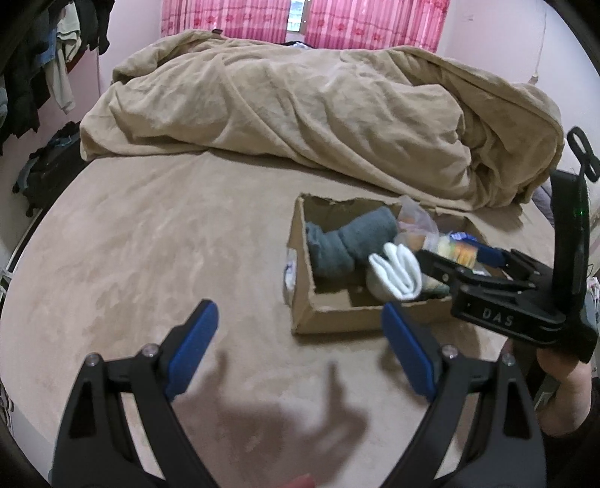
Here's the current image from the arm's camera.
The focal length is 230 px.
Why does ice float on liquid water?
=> Ice floats because it is less dense than liquid water.
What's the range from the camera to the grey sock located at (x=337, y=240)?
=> 19.6 cm.
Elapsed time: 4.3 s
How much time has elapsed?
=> The elapsed time is 4.3 seconds.
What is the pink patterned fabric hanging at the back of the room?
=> It is a pair of curtains.
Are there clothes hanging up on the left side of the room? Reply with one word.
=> Yes
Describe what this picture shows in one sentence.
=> A bed with a bunched-up beige blanket has an open cardboard box of rolled cloth and other items on it, while a hand holds a black gripper at the right and another gripper's blue-tipped jaws show in front.
